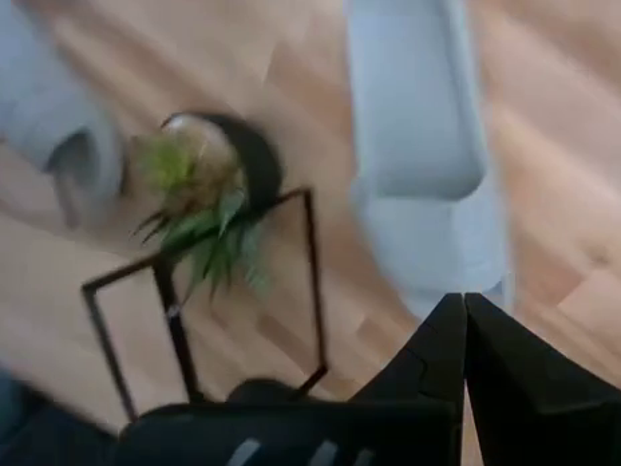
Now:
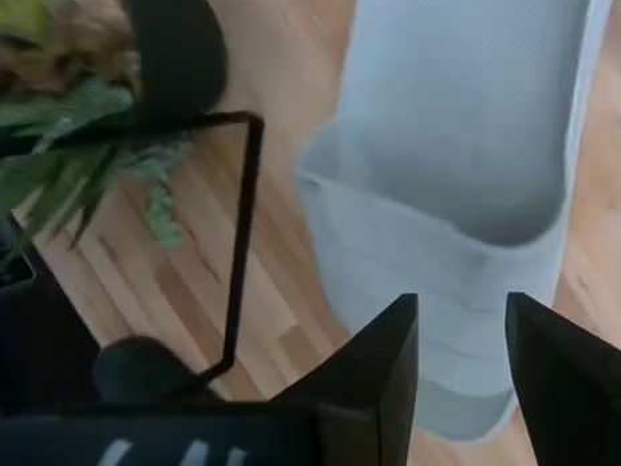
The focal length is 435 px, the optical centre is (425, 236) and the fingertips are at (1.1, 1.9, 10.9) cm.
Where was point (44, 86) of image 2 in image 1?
[208, 202]
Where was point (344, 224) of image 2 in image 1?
[390, 218]
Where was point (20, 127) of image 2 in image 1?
[195, 229]
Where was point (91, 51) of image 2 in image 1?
[222, 177]
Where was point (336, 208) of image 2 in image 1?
[384, 211]
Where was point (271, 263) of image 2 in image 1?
[338, 280]
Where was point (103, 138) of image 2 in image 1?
[238, 221]
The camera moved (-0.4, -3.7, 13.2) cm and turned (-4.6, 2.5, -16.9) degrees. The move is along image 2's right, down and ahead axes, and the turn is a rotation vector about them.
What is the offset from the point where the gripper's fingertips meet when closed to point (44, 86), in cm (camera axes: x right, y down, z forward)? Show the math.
Match in image 1: (208, 202)
Lens distortion: small
With the camera's turn undone = (208, 202) rotated by (4.6, -2.5, 16.9) degrees = (206, 99)
Shift in x = 206 − 44 = 162 px
Pixels from centre = 206 − 425 = -219 px
Depth = (focal length × move right − pixels from centre × move ahead) ÷ shift = (435 × (-0.4) − (-219) × 13.2) ÷ 162 = (-174 − (-2890.8)) ÷ 162 = 2716.8 ÷ 162 = 16.8 cm
Right of the camera ≈ -14.9 cm
Down from the camera ≈ -5.9 cm
From the fingertips = (right, down, depth) − fingertips = (-14.9, -5.9, 16.8) − (1.1, 1.9, 10.9) = (-16.0, -7.8, 5.9) cm
If I closed now, would that point be between the fingertips? no
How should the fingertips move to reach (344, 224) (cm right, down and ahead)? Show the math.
Match in image 1: (390, 218)
Lens distortion: small
With the camera's turn undone = (390, 218) rotated by (4.6, -2.5, 16.9) degrees = (383, 171)
Shift in y = 171 − 224 = -53 px
Pixels from centre = 171 − 236 = -65 px
Depth = (focal length × move down − pixels from centre × move ahead) ÷ shift = (435 × (-3.7) − (-65) × 13.2) ÷ (-53) = (-1609.5 − (-858)) ÷ (-53) = -751.5 ÷ (-53) = 14.2 cm
Right of the camera = (x − centre x) × depth ÷ focal length = (344 − 425) × 14.2 ÷ 435 = -2.6 cm
Down from the camera = (y − centre y) × depth ÷ focal length = (224 − 236) × 14.2 ÷ 435 = -0.4 cm
From the fingertips = (right, down, depth) − fingertips = (-2.6, -0.4, 14.2) − (1.1, 1.9, 10.9) = (-3.7, -2.3, 3.3) cm
If I closed now, would that point be between the fingertips? no
